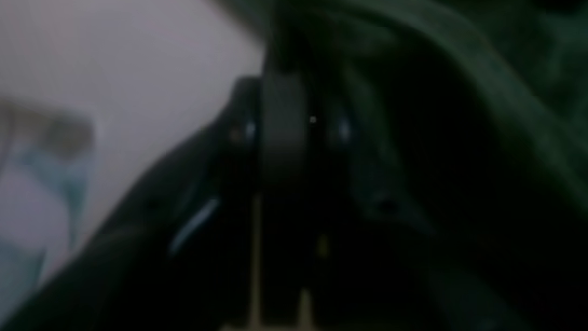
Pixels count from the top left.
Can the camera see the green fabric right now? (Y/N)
Y

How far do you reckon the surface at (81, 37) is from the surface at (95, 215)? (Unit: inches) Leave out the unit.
2.8

